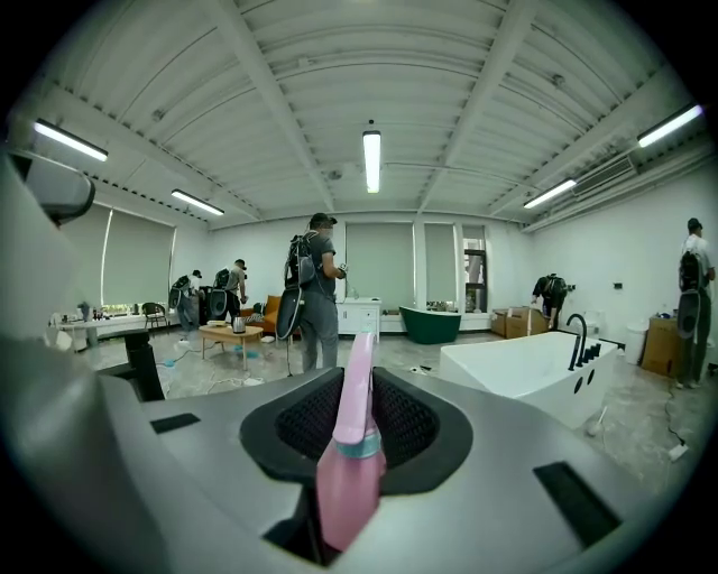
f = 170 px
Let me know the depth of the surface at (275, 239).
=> It's 3.8 meters away.
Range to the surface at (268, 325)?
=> It's 3.0 meters away.
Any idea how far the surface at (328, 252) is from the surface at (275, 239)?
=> That's roughly 3.2 meters.
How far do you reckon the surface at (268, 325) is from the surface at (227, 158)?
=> The distance is about 2.9 meters.
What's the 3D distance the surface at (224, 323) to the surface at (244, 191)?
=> Approximately 2.5 meters.
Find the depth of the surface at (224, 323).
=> It's roughly 2.1 meters from the lens.
